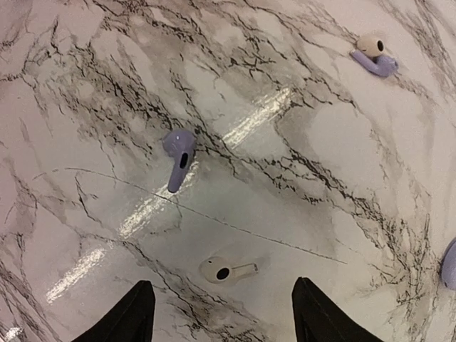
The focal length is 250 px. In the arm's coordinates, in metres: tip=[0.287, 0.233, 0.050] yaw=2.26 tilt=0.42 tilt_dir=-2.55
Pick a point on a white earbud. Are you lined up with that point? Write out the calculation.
White earbud: at (369, 44)
Spot straight below the gripper: (221, 260)
Error right in the image ≈ 0.094 m
Error up in the image ≈ 0.128 m
Image right, in the arm's axes = (cos(yaw), sin(yaw)) = (cos(2.26), sin(2.26)) = (-0.636, 0.772)
Image up, in the arm's axes = (-sin(yaw), cos(yaw)) = (-0.772, -0.636)
Move = error right × image right + error up × image up = 0.094 × (-0.636, 0.772) + 0.128 × (-0.772, -0.636) = (-0.159, -0.009) m
New position = tip + move = (0.287, 0.233) + (-0.159, -0.009) = (0.128, 0.224) m
Length of the move = √((-0.159)² + (-0.009)²) = 0.159 m
Lined up (within 0.02 m)? 0.159 ≥ 0.02, so no
